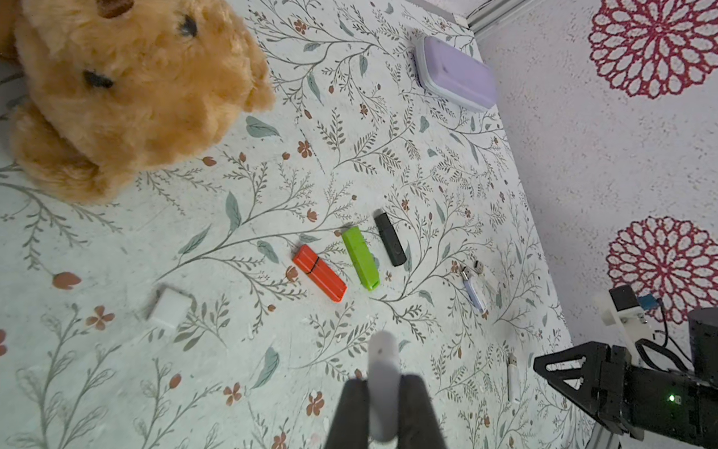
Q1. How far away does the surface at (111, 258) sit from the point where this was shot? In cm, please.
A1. Looks like 24 cm.

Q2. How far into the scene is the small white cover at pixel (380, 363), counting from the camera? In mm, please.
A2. Close to 92 mm.

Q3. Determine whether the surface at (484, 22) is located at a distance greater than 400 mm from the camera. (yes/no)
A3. yes

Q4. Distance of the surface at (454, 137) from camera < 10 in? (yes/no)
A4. no

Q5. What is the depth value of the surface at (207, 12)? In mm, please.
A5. The surface at (207, 12) sits about 203 mm away.

